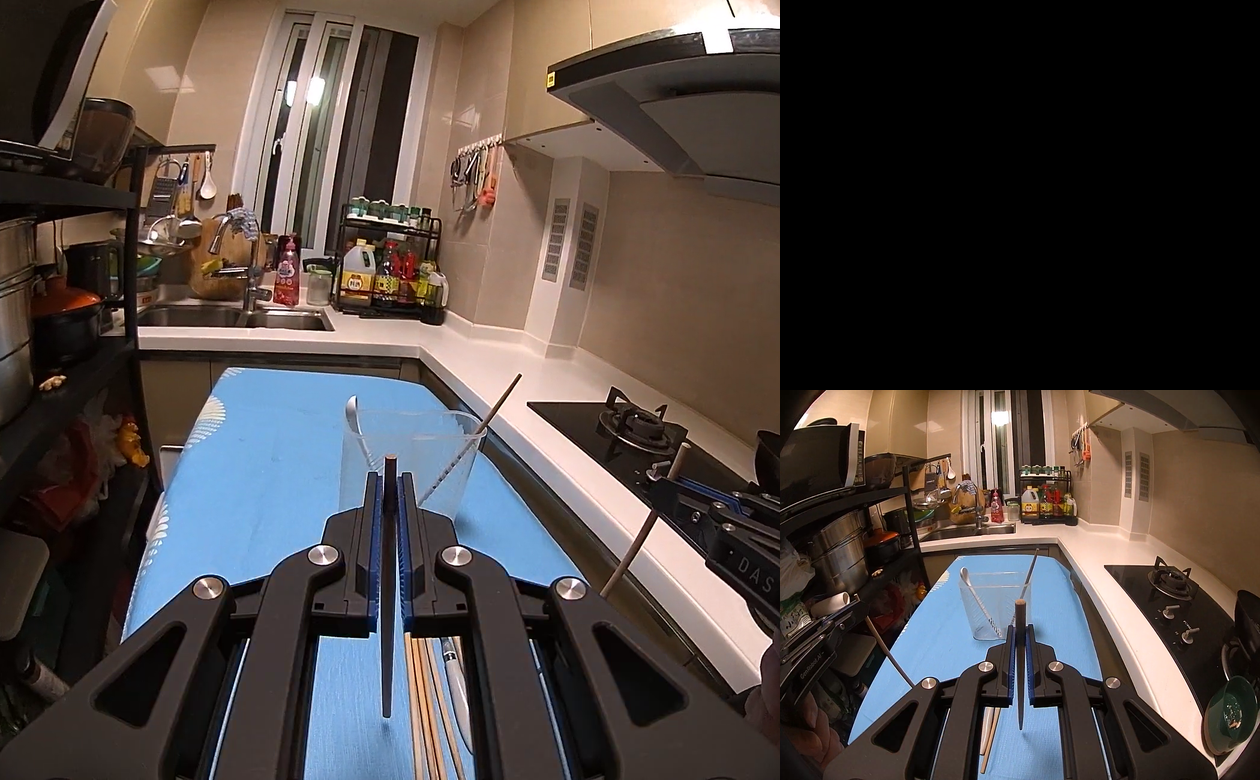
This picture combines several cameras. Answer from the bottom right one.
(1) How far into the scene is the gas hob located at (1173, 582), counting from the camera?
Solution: roughly 44 cm
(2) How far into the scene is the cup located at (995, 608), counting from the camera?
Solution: roughly 38 cm
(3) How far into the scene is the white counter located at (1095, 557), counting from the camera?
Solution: roughly 70 cm
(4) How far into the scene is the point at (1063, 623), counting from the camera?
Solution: roughly 46 cm
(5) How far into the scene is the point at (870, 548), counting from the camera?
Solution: roughly 63 cm
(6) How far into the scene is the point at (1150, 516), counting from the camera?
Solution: roughly 83 cm
